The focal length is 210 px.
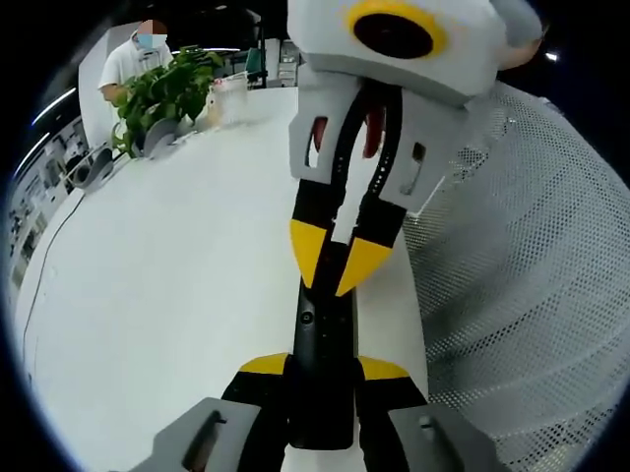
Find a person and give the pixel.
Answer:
(134,59)

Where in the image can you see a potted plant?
(162,93)

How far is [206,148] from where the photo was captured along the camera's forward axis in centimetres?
32.2

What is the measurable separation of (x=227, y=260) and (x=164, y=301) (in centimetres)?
7.1

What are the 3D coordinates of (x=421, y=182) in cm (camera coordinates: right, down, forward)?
(4.7, -3.6, 9.2)

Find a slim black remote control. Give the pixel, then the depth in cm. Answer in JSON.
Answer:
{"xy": [320, 340], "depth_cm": 12.7}

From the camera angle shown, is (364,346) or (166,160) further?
(166,160)

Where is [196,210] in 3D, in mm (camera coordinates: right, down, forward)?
(-153, -51, 207)

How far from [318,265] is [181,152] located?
42.0 cm

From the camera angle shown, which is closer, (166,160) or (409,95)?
(409,95)

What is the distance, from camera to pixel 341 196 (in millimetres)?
107

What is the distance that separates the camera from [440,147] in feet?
0.26

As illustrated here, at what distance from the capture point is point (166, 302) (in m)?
0.14

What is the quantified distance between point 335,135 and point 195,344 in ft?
0.53

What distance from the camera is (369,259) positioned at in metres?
0.12

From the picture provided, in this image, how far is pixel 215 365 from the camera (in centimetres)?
11.4

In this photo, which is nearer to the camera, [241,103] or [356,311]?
[356,311]

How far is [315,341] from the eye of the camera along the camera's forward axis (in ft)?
0.41

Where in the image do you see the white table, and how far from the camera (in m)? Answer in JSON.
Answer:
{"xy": [167, 295], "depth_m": 0.140}

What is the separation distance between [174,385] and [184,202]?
0.21 metres

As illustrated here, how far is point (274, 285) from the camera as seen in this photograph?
0.16 m
